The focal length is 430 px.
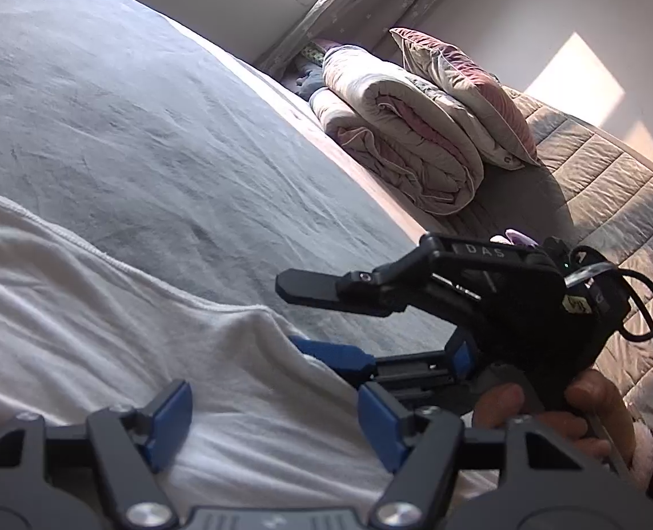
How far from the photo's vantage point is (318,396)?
191 mm

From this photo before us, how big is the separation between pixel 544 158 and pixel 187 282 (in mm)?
1444

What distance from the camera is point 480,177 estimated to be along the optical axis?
1303 mm

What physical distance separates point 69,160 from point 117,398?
16.7 centimetres

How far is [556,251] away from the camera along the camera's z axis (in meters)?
0.248

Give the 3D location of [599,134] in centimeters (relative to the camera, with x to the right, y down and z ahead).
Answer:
(96.0, -45.8, 121.7)

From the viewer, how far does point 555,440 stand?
3.11 inches

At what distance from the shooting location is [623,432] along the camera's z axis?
187mm

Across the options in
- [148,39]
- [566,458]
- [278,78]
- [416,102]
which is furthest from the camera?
[278,78]

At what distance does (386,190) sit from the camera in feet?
3.509

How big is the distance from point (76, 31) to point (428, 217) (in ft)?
3.339

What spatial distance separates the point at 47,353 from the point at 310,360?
0.115 meters

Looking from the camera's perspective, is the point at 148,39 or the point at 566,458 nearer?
the point at 566,458

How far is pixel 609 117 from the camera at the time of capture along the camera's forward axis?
1.281 metres

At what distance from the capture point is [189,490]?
0.116 metres

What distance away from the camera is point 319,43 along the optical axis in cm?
214.5

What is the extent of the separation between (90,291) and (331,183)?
0.536 metres

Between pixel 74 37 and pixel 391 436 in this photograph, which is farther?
pixel 74 37

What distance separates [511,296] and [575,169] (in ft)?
4.341

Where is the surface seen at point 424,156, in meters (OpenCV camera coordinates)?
(0.293, -0.320, 1.210)

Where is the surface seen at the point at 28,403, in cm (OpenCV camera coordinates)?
(-8.7, 4.0, 9.9)

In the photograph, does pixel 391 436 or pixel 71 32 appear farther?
pixel 71 32

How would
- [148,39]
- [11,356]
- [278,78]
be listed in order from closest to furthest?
1. [11,356]
2. [148,39]
3. [278,78]
